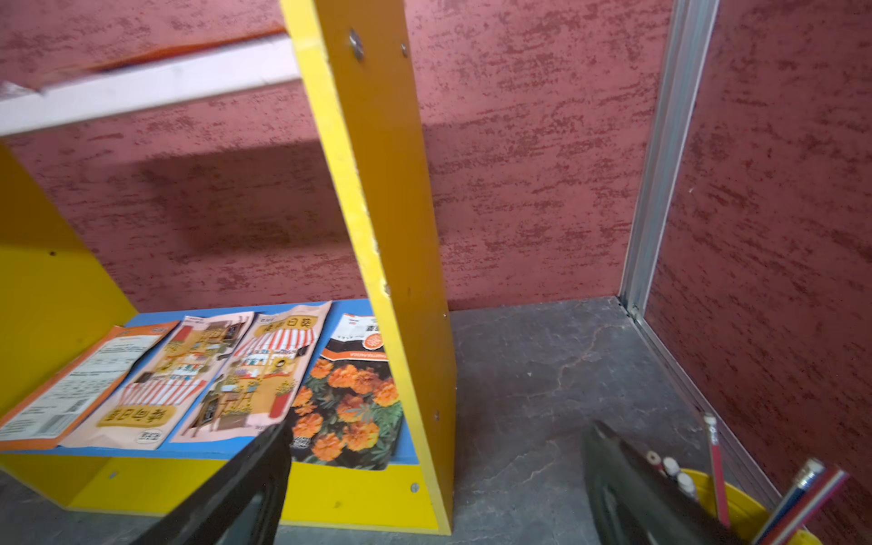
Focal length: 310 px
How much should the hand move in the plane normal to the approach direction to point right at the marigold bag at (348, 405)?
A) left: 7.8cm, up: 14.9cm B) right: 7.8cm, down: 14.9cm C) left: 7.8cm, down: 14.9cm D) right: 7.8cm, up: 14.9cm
C) left: 7.8cm, down: 14.9cm
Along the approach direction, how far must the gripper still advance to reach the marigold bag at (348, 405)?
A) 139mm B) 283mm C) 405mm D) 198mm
A) 139mm
